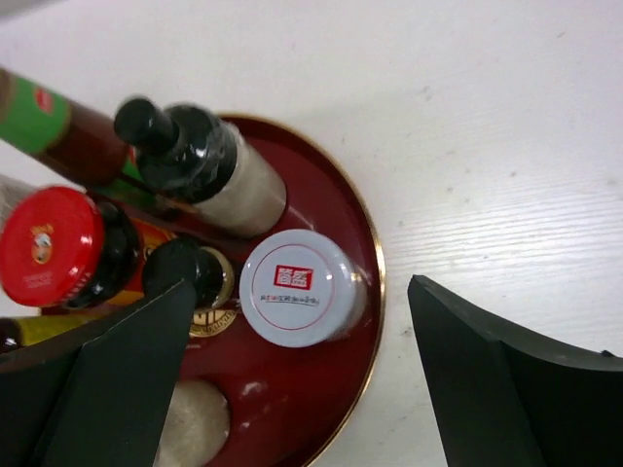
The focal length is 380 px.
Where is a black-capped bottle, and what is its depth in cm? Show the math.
Location: (196, 158)
Edges: (177, 199), (224, 122)
Apparent size = √((224 − 177)² + (199 − 122)²) = 90 px
True size ≈ 5.4 cm
Depth = focal length × true size / apparent size = 380 × 5.4 / 90 = 22.8 cm
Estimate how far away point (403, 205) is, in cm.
29.4
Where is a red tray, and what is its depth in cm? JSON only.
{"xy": [293, 398], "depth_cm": 27.9}
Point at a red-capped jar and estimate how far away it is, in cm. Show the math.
Location: (72, 252)
Edges: (53, 304), (103, 202)
Apparent size = √((103 − 53)² + (304 − 202)²) = 114 px
True size ≈ 6.0 cm
Depth = focal length × true size / apparent size = 380 × 6.0 / 114 = 20.0 cm
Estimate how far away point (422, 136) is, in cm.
30.2
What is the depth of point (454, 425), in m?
0.10
